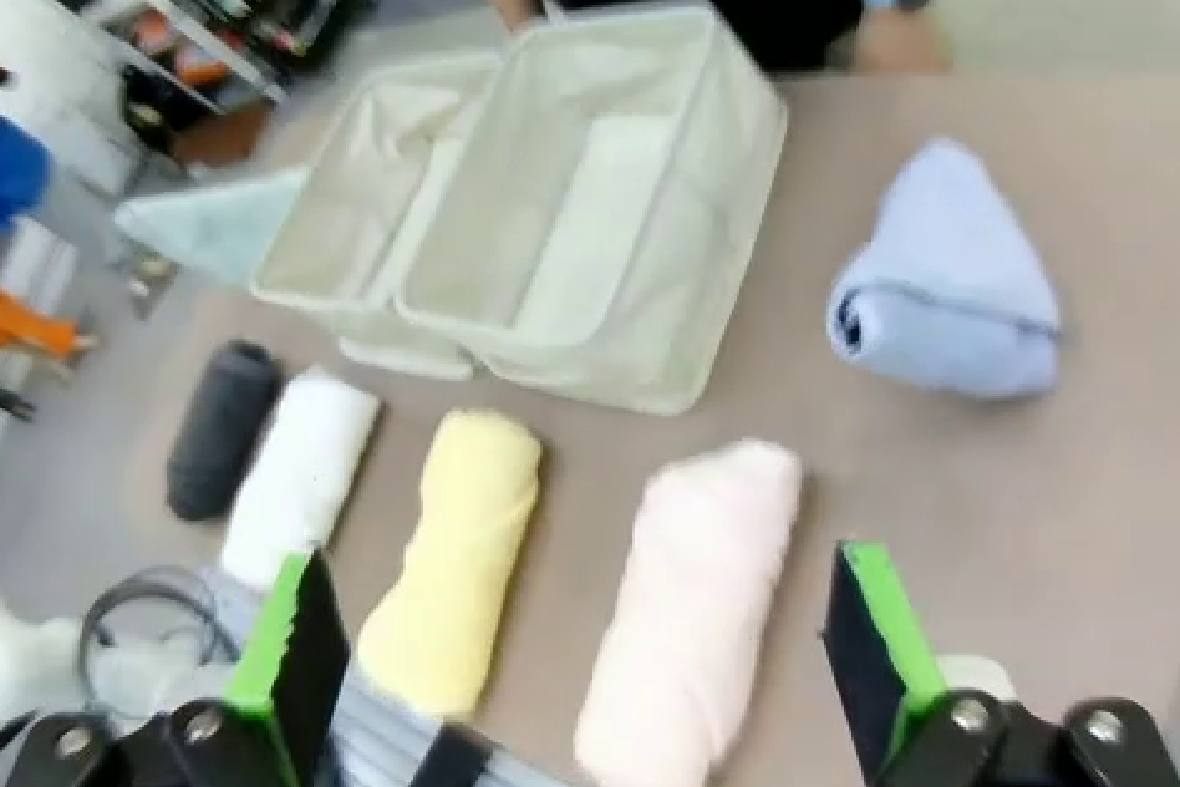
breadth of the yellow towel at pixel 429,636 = 7.9 cm
